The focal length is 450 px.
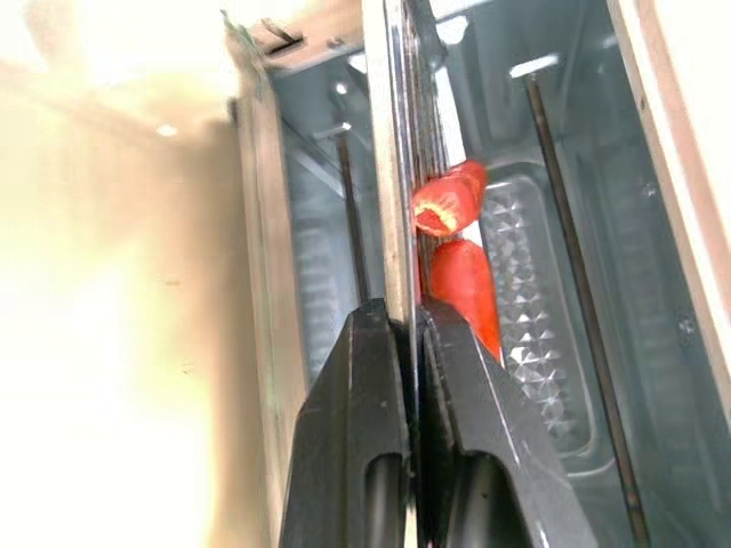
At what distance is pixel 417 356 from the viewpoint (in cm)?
7.3

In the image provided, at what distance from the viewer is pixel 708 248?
13.1 cm

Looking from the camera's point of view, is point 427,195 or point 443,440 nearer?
point 443,440

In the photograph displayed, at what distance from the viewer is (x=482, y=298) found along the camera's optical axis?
0.415ft

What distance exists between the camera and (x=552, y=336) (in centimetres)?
25.8

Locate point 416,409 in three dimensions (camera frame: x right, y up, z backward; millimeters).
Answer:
(9, -21, -70)

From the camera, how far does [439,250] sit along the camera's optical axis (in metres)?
0.13

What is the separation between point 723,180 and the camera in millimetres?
129

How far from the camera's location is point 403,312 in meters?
0.08

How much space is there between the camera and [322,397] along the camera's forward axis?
65mm

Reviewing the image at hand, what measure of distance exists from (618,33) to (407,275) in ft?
0.45

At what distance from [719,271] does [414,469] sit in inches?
4.70

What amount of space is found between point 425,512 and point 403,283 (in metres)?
0.04

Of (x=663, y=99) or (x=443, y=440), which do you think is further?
(x=663, y=99)

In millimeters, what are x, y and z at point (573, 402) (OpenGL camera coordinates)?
(118, -71, -246)

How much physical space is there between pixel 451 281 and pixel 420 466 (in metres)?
0.06

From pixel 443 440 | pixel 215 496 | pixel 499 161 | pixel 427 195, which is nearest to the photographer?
pixel 443 440

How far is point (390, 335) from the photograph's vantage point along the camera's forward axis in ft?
0.24

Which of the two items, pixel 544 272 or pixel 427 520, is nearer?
pixel 427 520

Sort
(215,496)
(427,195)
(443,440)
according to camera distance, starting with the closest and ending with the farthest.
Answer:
(443,440), (427,195), (215,496)

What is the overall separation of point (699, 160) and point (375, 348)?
0.409ft

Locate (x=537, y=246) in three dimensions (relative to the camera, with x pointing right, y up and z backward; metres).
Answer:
(0.104, 0.016, -0.264)
